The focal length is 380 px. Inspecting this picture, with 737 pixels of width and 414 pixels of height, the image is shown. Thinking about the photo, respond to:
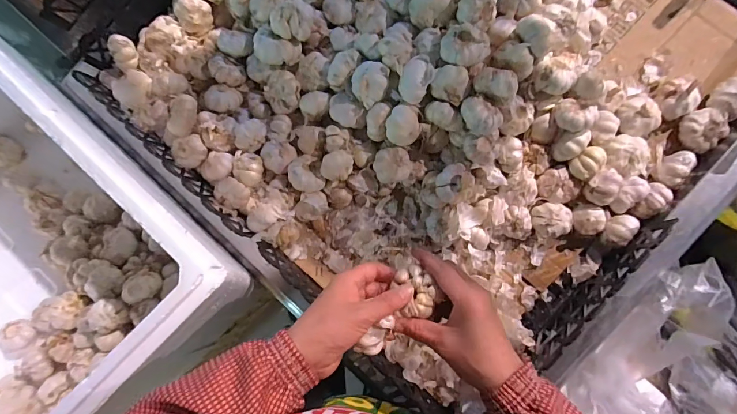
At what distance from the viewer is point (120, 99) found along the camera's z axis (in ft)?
1.882

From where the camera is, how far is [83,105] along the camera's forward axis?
626 mm

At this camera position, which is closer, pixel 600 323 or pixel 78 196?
pixel 600 323

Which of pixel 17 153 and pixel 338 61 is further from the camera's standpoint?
pixel 17 153

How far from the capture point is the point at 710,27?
58.0cm

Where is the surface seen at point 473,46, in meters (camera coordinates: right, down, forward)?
(0.136, -0.207, 0.486)

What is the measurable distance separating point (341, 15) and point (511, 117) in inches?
11.54

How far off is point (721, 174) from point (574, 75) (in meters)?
0.232

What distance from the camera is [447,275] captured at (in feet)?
1.188

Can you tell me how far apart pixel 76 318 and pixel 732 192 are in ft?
3.163

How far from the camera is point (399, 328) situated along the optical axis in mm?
373

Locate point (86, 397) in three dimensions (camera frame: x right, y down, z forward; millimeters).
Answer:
(-288, 195, 385)

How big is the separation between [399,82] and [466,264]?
280mm

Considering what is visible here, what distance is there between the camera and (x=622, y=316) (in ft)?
1.652

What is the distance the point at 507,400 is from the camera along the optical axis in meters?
0.316

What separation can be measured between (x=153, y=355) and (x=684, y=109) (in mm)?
760

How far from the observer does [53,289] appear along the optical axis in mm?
678

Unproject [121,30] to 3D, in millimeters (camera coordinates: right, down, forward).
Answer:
(-404, -289, 618)

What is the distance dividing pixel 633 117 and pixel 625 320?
0.286m

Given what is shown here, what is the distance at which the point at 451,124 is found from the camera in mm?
512

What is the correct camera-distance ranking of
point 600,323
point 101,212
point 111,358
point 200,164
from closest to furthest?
point 111,358
point 600,323
point 200,164
point 101,212

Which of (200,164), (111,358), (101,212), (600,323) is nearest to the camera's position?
(111,358)

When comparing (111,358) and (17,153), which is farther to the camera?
(17,153)
